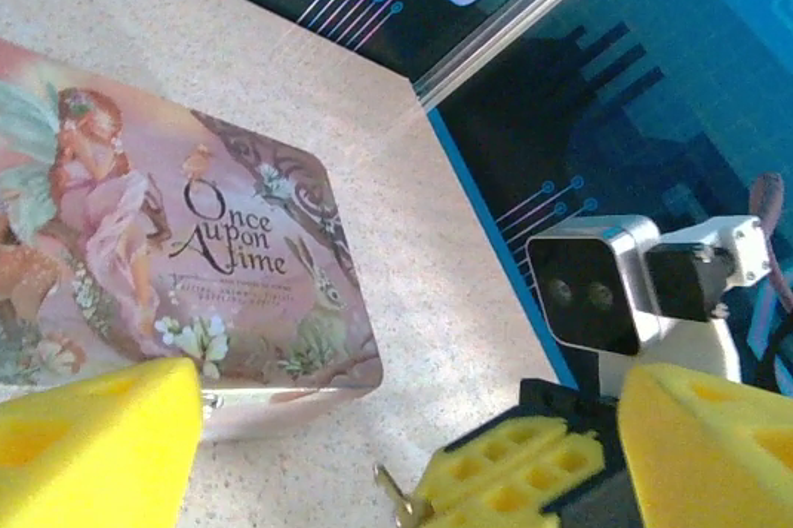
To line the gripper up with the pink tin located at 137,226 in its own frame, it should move 13.2 centimetres to the left and 7.4 centimetres down.
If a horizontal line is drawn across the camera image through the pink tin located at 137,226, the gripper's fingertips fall below it.
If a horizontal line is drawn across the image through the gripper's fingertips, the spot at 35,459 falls below it.
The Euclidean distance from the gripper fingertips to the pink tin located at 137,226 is 22.6 centimetres.
